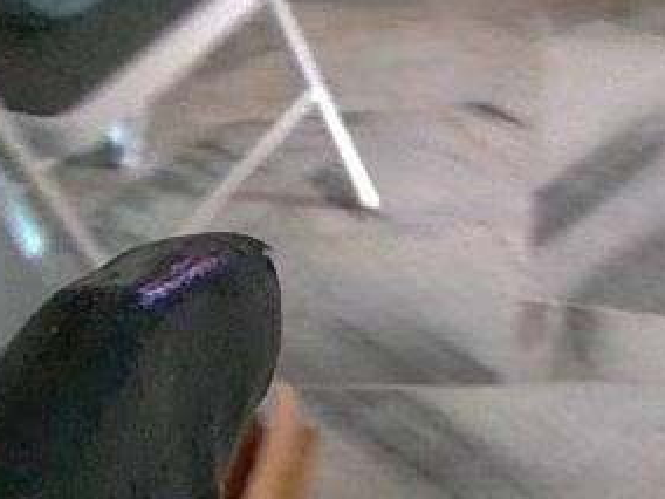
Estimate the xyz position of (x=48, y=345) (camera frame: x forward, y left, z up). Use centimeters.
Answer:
(7.5, 2.1, -0.7)

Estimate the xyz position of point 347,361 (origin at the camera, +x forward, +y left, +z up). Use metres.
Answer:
(1.093, -0.020, -0.127)

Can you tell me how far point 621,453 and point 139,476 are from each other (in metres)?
0.929

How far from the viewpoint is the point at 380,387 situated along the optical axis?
1.054 m

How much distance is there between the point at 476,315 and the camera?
111.1cm

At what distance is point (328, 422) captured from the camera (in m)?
1.032

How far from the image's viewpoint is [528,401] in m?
0.999

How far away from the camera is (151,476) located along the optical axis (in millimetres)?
75

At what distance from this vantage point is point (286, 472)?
96.4 centimetres

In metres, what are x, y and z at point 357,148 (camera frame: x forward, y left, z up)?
(1.410, -0.039, 0.150)

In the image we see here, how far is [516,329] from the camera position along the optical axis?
1.079 metres

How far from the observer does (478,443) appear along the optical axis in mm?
972

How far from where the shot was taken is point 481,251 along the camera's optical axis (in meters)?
1.189

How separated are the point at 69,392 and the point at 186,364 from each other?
0.013 meters

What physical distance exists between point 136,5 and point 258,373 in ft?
3.137
